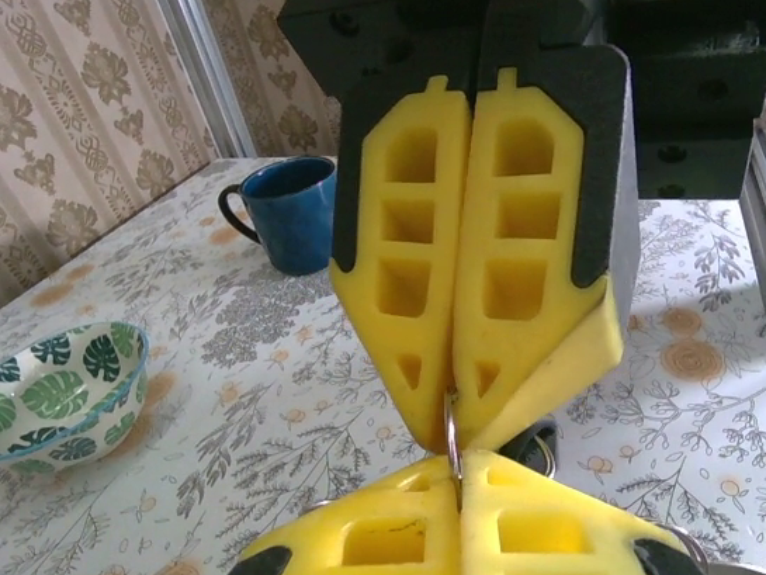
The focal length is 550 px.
<question>Distance from the jaw tips to the patterned bowl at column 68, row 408 along the approach axis in centimetres?</question>
<answer>24.5cm</answer>
<question>How far ahead of the fingertips, along the approach axis, is the blue mug in centimetres?</question>
<answer>39.3cm</answer>
<question>What's the lateral misalignment of the patterned bowl relative to the jaws in centimetres?</question>
<answer>Left 28.3cm</answer>
